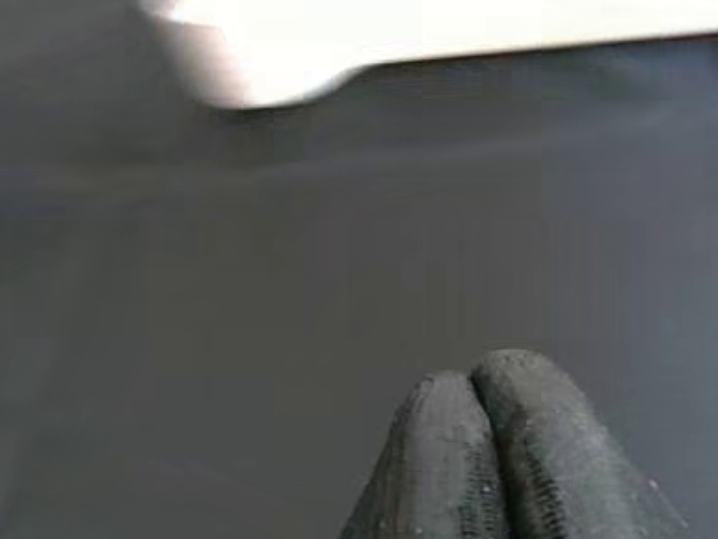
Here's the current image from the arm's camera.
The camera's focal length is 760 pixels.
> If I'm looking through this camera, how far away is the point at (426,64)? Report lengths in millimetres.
318 millimetres.
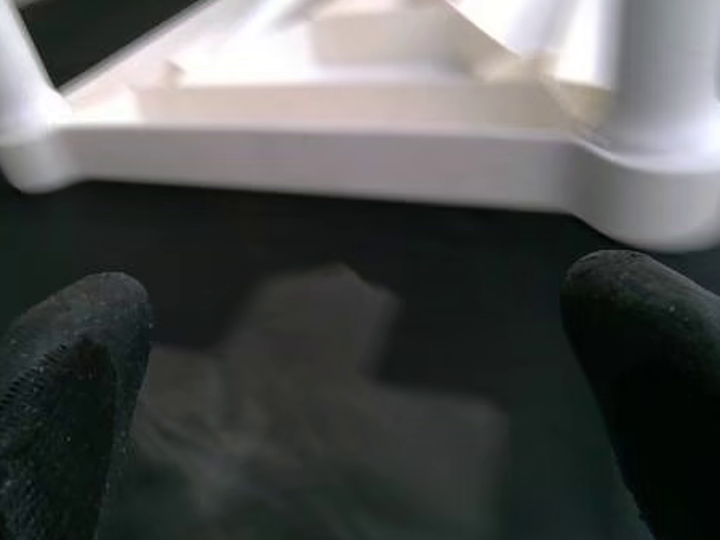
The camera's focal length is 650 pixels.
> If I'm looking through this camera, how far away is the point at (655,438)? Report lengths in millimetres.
83 millimetres.
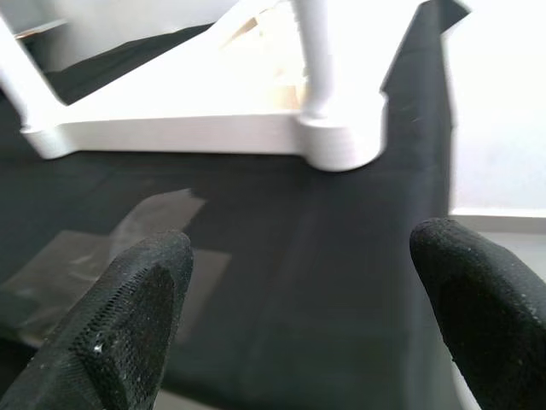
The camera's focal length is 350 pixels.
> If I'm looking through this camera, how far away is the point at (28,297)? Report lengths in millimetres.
241 millimetres.
